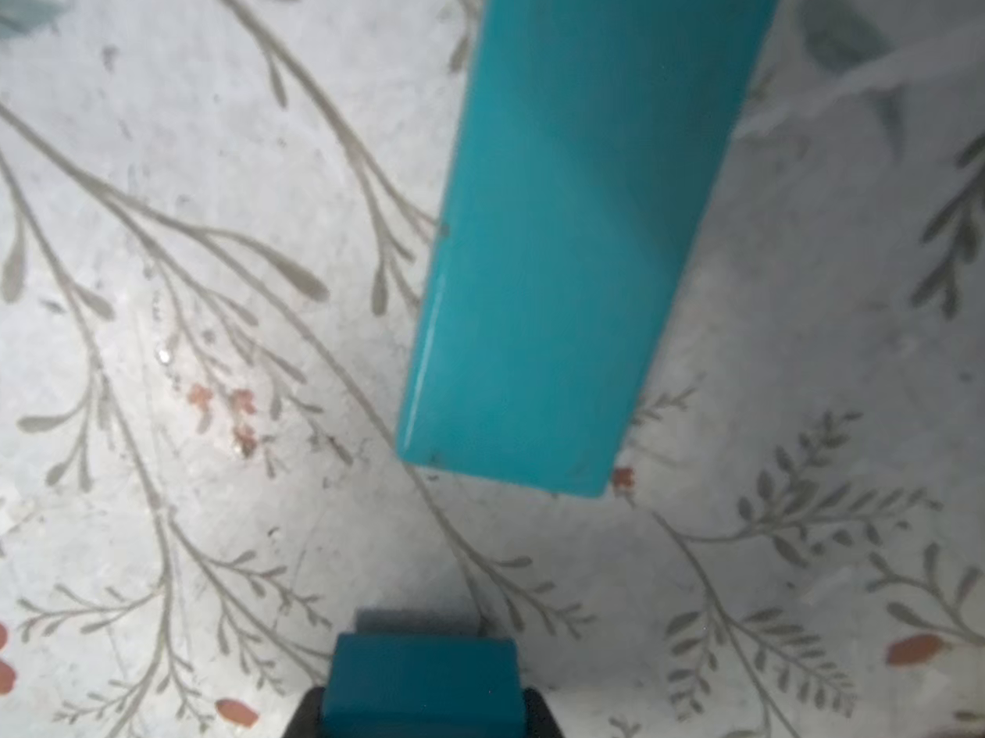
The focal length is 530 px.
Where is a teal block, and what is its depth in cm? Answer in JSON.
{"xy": [615, 48], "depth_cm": 5.4}
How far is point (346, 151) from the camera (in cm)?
6.9
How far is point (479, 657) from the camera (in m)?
0.09
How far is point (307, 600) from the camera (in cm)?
9.3
